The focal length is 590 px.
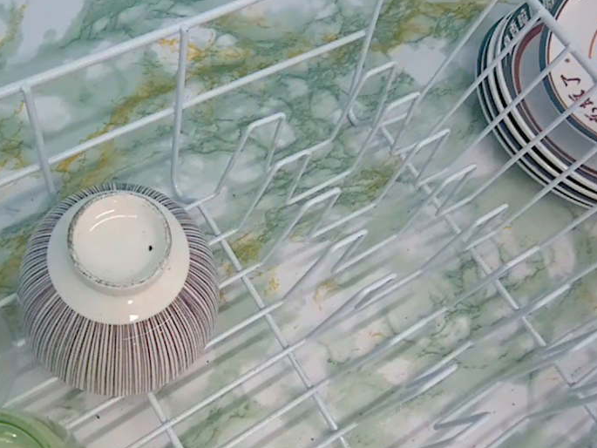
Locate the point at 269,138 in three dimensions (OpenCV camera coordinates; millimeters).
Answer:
(-24, -55, 430)

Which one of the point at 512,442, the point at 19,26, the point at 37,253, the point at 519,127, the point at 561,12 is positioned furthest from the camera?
the point at 561,12

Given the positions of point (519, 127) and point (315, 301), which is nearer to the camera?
point (315, 301)

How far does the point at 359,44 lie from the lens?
0.495 m

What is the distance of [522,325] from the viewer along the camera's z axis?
419 mm

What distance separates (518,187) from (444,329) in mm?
131

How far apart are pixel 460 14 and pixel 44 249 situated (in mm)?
404

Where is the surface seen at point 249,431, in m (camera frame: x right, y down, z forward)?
(-0.029, 0.113, 0.331)

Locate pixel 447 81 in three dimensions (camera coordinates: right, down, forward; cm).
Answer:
(11.0, -10.0, 50.2)

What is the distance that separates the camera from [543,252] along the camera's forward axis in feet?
1.482

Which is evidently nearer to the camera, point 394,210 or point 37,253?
point 37,253

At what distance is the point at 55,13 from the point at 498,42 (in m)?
0.327

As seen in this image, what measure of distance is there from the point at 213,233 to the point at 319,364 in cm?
10.3

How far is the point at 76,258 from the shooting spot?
0.850 feet

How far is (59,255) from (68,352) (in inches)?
1.75

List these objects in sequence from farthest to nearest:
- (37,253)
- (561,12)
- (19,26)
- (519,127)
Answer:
(561,12) > (519,127) > (19,26) > (37,253)

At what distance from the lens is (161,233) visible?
28.1 cm

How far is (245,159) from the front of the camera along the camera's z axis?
0.416 m

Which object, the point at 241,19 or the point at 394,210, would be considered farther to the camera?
the point at 241,19

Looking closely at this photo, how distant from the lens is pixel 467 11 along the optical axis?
545mm

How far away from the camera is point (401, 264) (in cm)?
41.4

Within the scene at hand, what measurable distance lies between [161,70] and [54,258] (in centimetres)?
19.8

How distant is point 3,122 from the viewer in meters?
0.372
